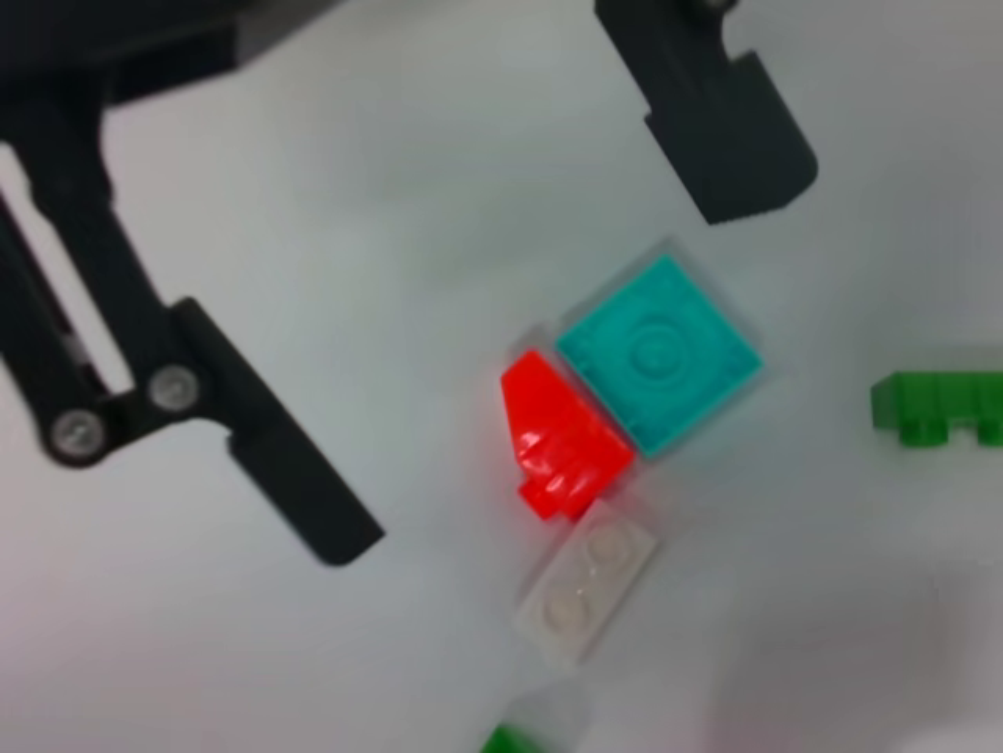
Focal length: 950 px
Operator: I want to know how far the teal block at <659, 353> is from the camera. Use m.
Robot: Somewhere near 0.204 meters.
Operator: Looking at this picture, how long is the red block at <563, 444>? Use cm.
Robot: 2.9 centimeters, roughly.
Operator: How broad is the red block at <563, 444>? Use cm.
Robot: Roughly 2.0 centimeters.
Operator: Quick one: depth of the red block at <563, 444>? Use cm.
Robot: About 19.7 centimeters.
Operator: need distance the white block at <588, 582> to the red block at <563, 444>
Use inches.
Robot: I get 1.1 inches.
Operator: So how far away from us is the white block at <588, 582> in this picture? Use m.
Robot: Somewhere near 0.196 meters.
